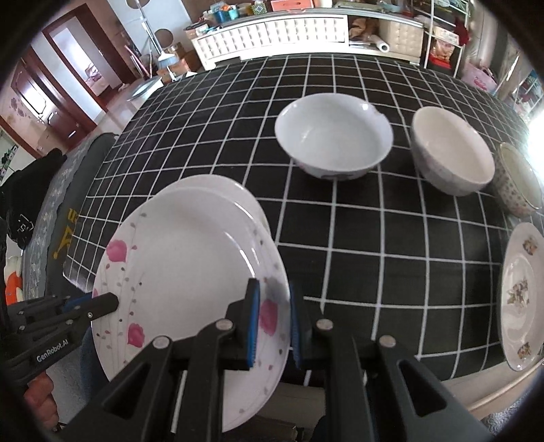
Operator: What depth would a depth sensor at the camera report for the white bowl at (333, 135)?
Robot: It's roughly 20.8 centimeters from the lens.
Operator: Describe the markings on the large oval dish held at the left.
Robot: Pink floral markings
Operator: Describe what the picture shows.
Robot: A gripper holds a large oval dish over a table with a dark grid-patterned cover, with several bowls and other dishes on it and household clutter in the background.
Operator: Could you tell me how far apart the black grid tablecloth at (374, 237) and the white bowl at (333, 135) really are?
Robot: Estimated: 12.0 centimeters.
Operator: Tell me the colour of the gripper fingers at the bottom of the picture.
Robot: The gripper fingers are black.
